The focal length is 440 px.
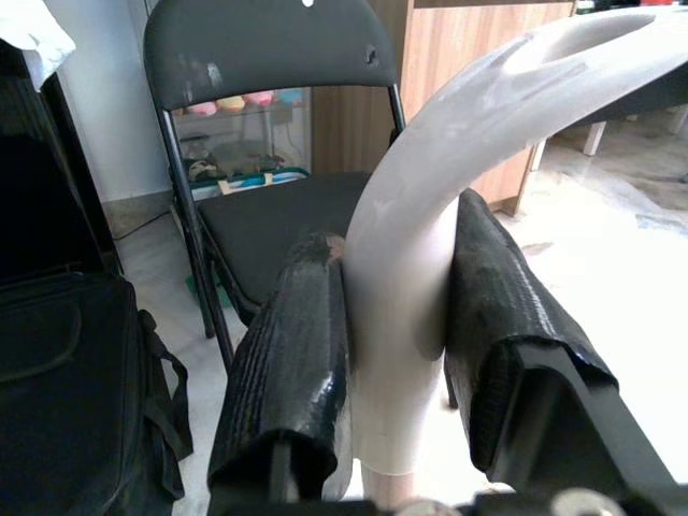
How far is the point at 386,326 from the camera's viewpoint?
74 mm

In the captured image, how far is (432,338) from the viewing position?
76 mm

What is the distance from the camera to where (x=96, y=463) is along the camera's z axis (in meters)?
0.507

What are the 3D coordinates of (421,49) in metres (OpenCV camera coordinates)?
(0.176, -0.466, 0.989)

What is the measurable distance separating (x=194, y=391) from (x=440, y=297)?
0.892m

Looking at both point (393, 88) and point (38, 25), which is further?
point (393, 88)

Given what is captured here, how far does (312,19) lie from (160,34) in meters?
0.251

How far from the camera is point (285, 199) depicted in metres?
0.770

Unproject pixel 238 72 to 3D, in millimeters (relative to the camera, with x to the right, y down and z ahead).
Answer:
(-169, -283, 676)

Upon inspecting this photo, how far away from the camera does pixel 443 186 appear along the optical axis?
2.38 inches

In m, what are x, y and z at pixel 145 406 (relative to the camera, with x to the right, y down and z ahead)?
(-0.318, 0.246, 0.680)

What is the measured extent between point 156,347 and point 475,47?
1000 millimetres

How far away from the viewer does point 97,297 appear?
30.39 inches

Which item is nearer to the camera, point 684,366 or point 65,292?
point 65,292

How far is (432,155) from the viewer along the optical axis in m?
0.061

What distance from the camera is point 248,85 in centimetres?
70.2

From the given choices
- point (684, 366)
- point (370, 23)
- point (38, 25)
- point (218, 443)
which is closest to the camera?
point (218, 443)

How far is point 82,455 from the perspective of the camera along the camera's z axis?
1.674 ft

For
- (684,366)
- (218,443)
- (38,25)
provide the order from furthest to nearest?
(684,366)
(38,25)
(218,443)

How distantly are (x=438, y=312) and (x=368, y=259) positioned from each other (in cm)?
1.6

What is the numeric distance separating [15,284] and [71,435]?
39.6 cm

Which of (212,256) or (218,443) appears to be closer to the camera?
(218,443)

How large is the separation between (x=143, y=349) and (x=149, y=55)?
1.641ft
